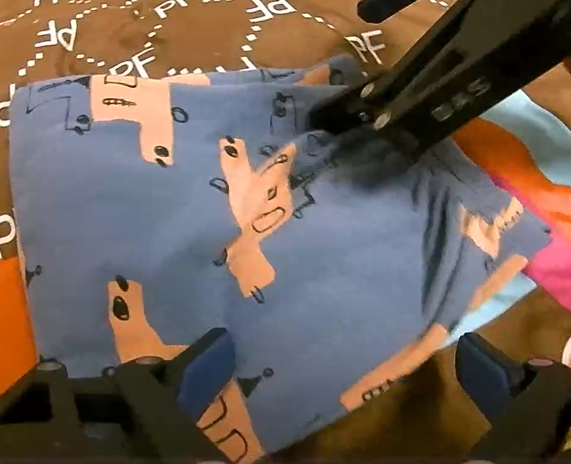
### Please report the distance between the lens and the brown quilt at column 94, row 5.
327 millimetres

### Please report the distance between the lens and the blue pants at column 193, row 232.
170 millimetres

### Please report the distance between the lens and the spot at column 296, row 179.
195 millimetres

### Please report the distance between the lens and the spot at column 453, row 414.
148 millimetres

### Please report the distance between the lens and the spot at column 135, row 230.
164 millimetres

